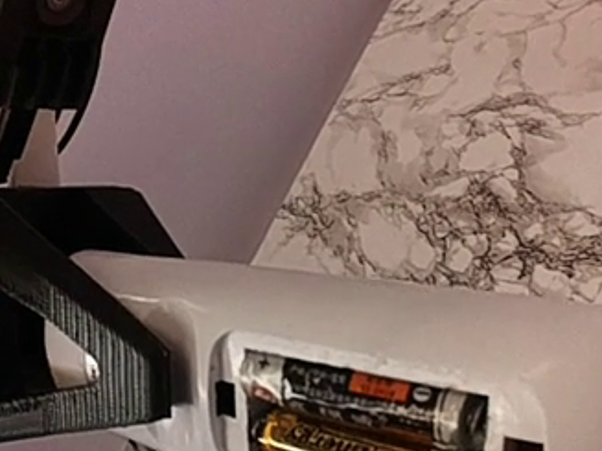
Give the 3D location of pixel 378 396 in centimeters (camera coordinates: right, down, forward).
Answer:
(1.2, 2.6, 9.5)

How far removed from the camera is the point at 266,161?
80.0 cm

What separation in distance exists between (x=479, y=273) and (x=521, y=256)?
0.128ft

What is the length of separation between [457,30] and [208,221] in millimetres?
371

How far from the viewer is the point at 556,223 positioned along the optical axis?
441 mm

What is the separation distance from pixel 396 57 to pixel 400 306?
63.9cm

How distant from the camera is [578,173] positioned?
444 millimetres

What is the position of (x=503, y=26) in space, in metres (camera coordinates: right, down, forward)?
(0.195, -0.197, 0.580)

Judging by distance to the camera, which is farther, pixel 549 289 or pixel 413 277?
pixel 413 277

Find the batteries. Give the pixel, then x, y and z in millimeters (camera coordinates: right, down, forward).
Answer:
(359,416), at (9, 30, 97)

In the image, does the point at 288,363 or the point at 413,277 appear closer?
the point at 288,363

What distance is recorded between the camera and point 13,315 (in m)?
0.149

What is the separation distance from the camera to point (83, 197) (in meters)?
0.176

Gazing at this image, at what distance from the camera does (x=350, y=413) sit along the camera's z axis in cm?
9.8

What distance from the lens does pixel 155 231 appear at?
0.178 metres

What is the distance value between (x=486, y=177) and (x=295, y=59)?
36.6 cm

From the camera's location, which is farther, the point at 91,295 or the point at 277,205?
the point at 277,205

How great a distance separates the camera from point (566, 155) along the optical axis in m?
0.461
